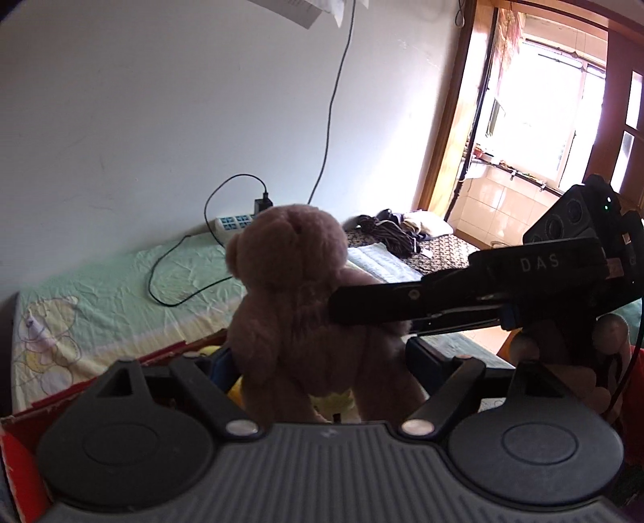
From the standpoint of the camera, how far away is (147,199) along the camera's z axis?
22.79 inches

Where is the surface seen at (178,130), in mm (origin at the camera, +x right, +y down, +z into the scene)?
(-341, -304, 552)

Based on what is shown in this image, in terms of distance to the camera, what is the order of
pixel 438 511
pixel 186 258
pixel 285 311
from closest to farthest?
pixel 438 511, pixel 285 311, pixel 186 258

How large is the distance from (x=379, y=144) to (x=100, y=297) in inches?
41.36

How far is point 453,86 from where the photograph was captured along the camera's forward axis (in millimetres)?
1218

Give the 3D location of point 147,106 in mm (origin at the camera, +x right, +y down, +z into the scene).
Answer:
(-384, -334, 469)

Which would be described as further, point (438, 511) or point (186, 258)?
point (186, 258)

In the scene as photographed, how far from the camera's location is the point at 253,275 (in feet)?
0.404

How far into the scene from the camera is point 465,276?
0.103m

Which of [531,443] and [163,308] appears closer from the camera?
[531,443]

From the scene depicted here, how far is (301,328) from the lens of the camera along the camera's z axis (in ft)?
0.384

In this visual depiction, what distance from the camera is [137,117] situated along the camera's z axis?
0.465m

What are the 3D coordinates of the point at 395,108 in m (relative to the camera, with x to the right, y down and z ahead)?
(0.250, -0.630, 1.051)

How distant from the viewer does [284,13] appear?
1.343 ft

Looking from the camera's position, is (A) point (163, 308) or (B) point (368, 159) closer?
(A) point (163, 308)

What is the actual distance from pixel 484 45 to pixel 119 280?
1938 mm

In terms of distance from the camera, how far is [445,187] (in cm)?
158.5

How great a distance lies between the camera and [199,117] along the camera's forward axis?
0.571 metres

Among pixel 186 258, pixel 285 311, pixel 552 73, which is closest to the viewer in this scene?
pixel 285 311

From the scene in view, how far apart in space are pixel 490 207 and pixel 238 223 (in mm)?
2464

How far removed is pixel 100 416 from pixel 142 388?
0.065 feet

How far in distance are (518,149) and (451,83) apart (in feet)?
4.140

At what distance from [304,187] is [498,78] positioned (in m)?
1.614
